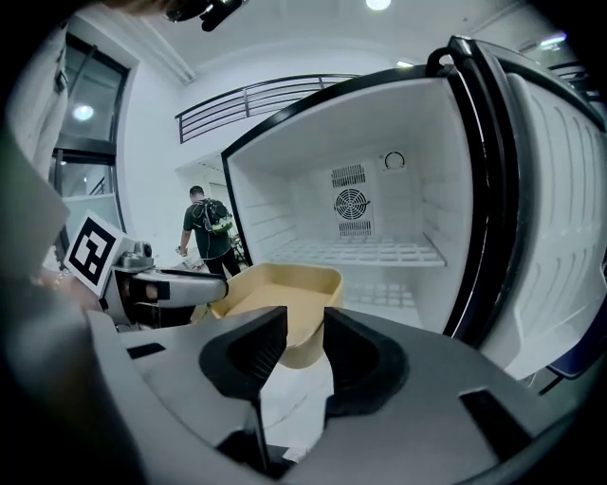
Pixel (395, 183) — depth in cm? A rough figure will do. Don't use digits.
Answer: Thirty centimetres
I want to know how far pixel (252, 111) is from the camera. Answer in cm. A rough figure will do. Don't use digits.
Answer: Two hundred seven centimetres
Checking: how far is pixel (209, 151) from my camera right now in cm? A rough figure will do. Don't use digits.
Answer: Two hundred thirteen centimetres
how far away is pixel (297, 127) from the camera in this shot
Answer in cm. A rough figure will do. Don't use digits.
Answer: Nineteen centimetres
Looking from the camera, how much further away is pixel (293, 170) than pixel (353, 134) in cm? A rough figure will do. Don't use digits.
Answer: Eighteen centimetres
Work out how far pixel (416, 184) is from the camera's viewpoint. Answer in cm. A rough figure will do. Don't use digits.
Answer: Twenty-seven centimetres
